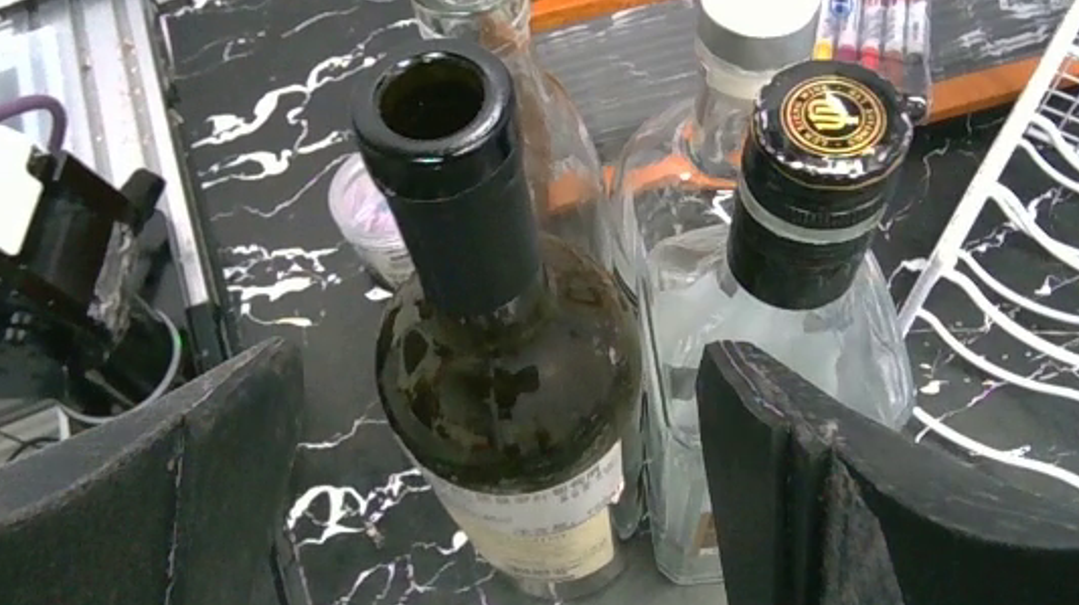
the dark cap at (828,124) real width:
2.6 cm
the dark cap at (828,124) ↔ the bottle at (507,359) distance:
9.4 cm
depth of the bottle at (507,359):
21.0 cm
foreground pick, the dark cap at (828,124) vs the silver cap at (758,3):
the dark cap
